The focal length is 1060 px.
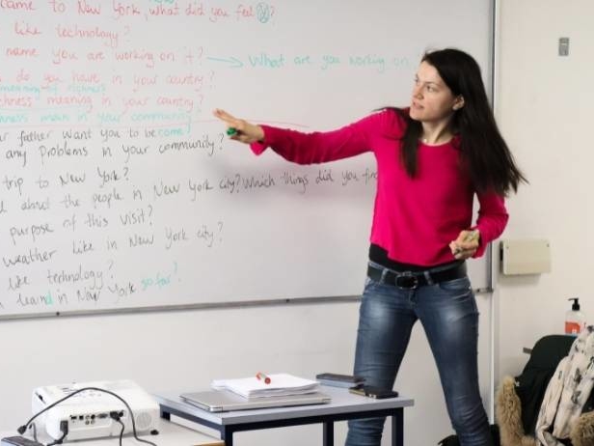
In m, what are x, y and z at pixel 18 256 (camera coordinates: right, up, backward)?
(-0.94, -0.11, -3.60)

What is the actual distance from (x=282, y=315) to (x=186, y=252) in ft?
1.53

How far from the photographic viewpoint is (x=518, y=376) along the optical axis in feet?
14.1

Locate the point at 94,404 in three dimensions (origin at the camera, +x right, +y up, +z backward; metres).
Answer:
(-0.48, -0.43, -2.49)

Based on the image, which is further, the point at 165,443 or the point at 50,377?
the point at 50,377

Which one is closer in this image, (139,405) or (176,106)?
(139,405)

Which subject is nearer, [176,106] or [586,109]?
[176,106]

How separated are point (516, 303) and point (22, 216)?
2.09 meters

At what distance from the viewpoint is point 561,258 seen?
4555 mm

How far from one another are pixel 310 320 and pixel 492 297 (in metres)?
0.83

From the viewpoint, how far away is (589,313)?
4.61 metres

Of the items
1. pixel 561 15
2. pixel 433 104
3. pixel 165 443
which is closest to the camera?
pixel 165 443

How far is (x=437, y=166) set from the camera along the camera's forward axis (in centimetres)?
356

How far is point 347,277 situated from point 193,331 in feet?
2.17

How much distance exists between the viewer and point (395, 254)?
3560 millimetres

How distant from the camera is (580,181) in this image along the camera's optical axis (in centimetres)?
457

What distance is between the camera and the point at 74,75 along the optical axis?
3636 millimetres

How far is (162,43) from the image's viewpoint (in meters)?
3.76

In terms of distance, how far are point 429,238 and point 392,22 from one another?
103 centimetres

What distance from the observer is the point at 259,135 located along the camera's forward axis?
11.8ft

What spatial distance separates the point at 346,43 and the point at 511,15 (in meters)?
0.78

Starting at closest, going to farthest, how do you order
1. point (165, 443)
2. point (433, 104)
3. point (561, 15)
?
point (165, 443), point (433, 104), point (561, 15)

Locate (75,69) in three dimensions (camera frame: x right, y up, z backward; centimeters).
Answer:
(-76, 53, -364)
